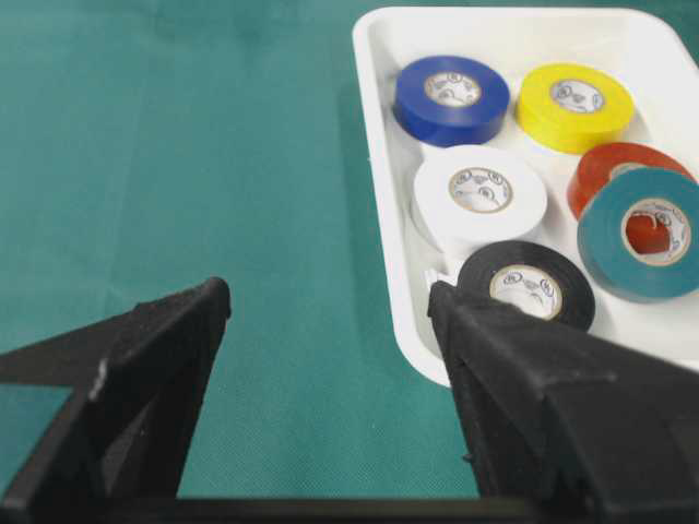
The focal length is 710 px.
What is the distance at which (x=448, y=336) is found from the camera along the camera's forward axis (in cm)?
14.4

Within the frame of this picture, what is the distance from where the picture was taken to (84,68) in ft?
1.614

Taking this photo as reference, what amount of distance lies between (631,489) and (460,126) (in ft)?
1.253

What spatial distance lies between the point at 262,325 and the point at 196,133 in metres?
0.156

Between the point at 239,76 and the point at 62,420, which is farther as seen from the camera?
the point at 239,76

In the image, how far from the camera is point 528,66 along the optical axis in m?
0.507

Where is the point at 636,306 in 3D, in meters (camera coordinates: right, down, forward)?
(0.158, 0.018, 0.386)

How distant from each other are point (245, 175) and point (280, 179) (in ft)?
0.071

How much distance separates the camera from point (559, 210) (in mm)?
424

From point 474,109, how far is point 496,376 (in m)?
0.362

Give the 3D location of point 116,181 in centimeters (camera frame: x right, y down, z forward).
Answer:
(-13.8, -5.5, 42.7)

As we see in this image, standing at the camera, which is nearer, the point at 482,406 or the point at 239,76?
the point at 482,406

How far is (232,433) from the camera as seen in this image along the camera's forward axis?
0.330 metres

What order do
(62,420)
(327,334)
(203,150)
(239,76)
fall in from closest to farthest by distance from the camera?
(62,420), (327,334), (203,150), (239,76)

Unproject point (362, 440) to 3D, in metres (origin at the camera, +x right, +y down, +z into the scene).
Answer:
(0.008, 0.078, 0.332)

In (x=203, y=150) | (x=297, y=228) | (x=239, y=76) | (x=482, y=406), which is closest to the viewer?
(x=482, y=406)

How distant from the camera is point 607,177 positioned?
16.40 inches

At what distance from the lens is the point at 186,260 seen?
15.46 inches

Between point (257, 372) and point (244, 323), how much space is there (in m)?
0.030

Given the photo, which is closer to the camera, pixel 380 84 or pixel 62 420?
pixel 62 420

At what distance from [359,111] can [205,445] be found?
252 millimetres

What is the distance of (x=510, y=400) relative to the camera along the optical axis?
107mm

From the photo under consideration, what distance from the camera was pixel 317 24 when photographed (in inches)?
21.19
